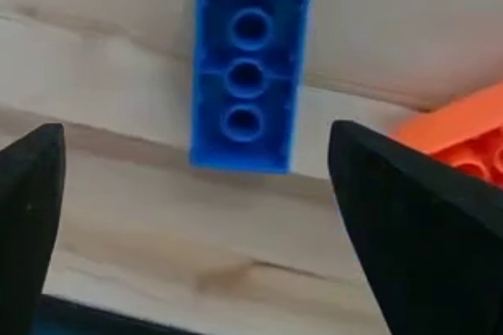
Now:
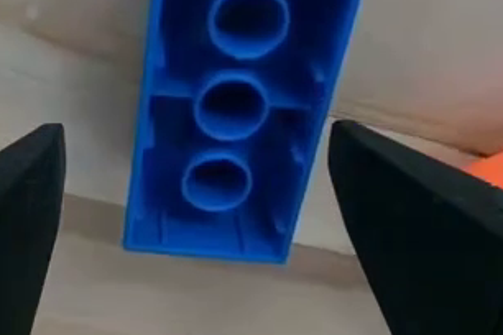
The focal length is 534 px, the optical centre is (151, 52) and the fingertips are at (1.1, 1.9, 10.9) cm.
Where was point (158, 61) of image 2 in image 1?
[202, 55]
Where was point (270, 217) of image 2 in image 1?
[276, 146]
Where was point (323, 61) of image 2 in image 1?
[293, 51]
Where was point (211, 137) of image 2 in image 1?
[236, 96]
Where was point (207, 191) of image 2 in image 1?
[238, 128]
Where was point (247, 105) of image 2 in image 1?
[254, 77]
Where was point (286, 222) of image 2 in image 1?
[286, 148]
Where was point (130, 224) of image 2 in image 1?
[192, 149]
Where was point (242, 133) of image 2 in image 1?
[253, 93]
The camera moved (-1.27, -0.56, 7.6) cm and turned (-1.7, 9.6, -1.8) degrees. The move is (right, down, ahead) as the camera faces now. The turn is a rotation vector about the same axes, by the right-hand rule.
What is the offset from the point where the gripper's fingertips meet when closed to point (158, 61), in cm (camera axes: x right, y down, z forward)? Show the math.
In image 1: (202, 55)
Lens distortion: small
With the camera's turn undone = (202, 55) rotated by (1.7, -9.6, 1.8) degrees = (112, 39)
Shift in x = 112 - 158 = -46 px
Pixels from centre = 112 - 151 = -39 px
Depth = (focal length * move right - pixels from centre * move ahead) / shift = (534 * (-1.27) - (-39) * 7.6) / (-46) = (-678.18 - (-296.4)) / (-46) = -381.78 / (-46) = 8.3 cm
Right of the camera = (x - centre x) * depth / focal length = (158 - 151) * 8.3 / 534 = 0.1 cm
Down from the camera = (y - centre y) * depth / focal length = (61 - 52) * 8.3 / 534 = 0.1 cm
Offset = (right, down, depth) - fingertips = (0.1, 0.1, 8.3) - (1.1, 1.9, 10.9) = (-1.0, -1.8, -2.6) cm
Between the fingers? no
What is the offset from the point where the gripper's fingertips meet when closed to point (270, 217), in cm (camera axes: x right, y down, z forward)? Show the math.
In image 1: (276, 146)
Lens distortion: small
With the camera's turn undone = (276, 146) rotated by (1.7, -9.6, 1.8) degrees = (181, 130)
Shift in x = 181 - 270 = -89 px
Pixels from centre = 181 - 151 = 30 px
Depth = (focal length * move right - pixels from centre * move ahead) / shift = (534 * (-1.27) - 30 * 7.6) / (-89) = (-678.18 - 228) / (-89) = -906.18 / (-89) = 10.2 cm
Right of the camera = (x - centre x) * depth / focal length = (270 - 151) * 10.2 / 534 = 2.3 cm
Down from the camera = (y - centre y) * depth / focal length = (217 - 52) * 10.2 / 534 = 3.2 cm
Offset = (right, down, depth) - fingertips = (2.3, 3.2, 10.2) - (1.1, 1.9, 10.9) = (1.2, 1.3, -0.7) cm
Between the fingers? yes
